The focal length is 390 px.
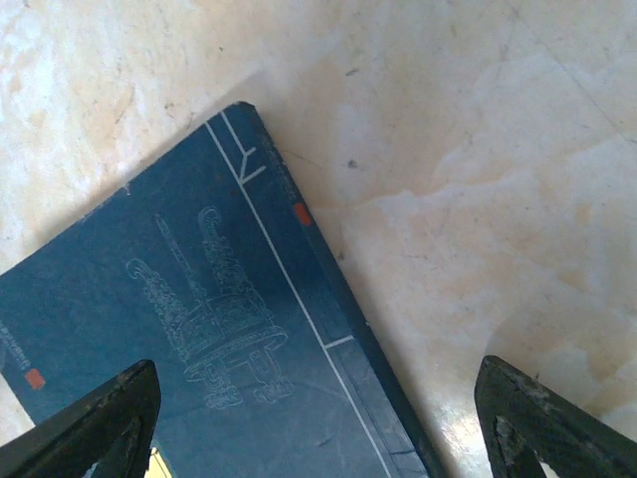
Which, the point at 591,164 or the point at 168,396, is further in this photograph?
the point at 168,396

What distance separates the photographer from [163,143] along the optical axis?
0.12 meters

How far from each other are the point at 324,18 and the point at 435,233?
0.195ft

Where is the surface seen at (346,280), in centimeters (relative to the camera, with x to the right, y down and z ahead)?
(0.7, 1.1, 10.4)

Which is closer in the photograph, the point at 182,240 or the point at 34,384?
the point at 182,240

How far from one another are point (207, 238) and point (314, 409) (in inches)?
2.17

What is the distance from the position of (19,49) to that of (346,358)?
163 millimetres

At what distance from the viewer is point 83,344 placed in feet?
0.42

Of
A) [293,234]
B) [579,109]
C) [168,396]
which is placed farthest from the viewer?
[168,396]

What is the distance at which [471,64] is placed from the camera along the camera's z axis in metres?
0.08

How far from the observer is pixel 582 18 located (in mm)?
75

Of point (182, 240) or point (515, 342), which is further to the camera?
point (182, 240)

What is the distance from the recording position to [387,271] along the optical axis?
0.326ft

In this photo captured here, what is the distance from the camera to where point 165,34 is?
0.12 metres

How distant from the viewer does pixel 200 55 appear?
0.368 ft

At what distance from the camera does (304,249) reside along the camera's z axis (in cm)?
9.9

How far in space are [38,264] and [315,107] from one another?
0.351 ft

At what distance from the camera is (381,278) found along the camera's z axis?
10.0 centimetres

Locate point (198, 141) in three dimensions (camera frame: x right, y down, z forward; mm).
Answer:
(-32, -26, 103)

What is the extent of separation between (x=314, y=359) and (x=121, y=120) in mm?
100

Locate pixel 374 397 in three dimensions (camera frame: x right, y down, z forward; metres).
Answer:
(0.014, 0.041, 0.099)

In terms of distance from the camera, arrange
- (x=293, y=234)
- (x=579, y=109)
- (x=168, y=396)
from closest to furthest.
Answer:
(x=579, y=109) → (x=293, y=234) → (x=168, y=396)

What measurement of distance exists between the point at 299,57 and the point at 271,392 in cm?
9.1
